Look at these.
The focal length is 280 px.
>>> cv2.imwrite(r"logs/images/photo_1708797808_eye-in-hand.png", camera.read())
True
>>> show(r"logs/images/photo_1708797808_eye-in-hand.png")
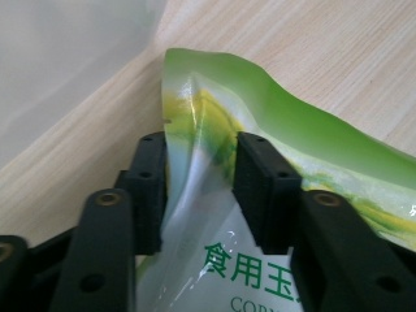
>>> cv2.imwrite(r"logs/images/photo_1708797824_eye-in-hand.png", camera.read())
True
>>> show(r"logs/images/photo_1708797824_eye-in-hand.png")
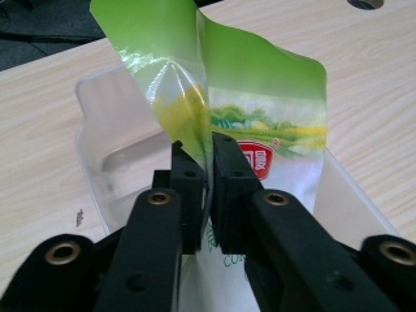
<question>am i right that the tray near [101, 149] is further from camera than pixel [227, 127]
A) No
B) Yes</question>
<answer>B) Yes</answer>
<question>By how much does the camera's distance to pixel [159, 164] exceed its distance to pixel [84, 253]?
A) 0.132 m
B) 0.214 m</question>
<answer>B) 0.214 m</answer>
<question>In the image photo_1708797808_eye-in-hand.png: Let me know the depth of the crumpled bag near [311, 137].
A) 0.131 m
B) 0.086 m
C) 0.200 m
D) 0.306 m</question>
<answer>A) 0.131 m</answer>
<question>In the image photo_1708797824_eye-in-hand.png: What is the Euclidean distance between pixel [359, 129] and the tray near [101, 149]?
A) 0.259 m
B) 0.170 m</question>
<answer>A) 0.259 m</answer>
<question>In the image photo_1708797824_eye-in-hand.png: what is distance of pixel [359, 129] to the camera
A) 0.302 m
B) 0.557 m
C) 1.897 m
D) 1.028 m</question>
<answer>A) 0.302 m</answer>
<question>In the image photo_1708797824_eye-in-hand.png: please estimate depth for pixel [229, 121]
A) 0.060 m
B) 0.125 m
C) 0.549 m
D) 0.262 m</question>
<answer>B) 0.125 m</answer>
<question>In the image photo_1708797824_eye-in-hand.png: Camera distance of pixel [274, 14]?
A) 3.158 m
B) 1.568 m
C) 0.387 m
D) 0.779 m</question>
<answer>C) 0.387 m</answer>
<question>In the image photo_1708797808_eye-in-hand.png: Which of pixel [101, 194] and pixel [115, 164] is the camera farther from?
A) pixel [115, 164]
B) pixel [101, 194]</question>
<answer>A) pixel [115, 164]</answer>
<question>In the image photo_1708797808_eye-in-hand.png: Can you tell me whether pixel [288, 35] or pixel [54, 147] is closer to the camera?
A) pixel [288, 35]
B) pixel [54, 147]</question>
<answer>B) pixel [54, 147]</answer>
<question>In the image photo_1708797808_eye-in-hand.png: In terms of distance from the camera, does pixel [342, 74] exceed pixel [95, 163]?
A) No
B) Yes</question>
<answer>B) Yes</answer>
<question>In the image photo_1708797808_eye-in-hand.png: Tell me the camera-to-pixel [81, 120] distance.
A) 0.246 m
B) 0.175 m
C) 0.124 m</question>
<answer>C) 0.124 m</answer>
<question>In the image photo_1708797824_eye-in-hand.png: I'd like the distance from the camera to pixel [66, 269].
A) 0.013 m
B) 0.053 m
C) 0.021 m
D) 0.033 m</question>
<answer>B) 0.053 m</answer>
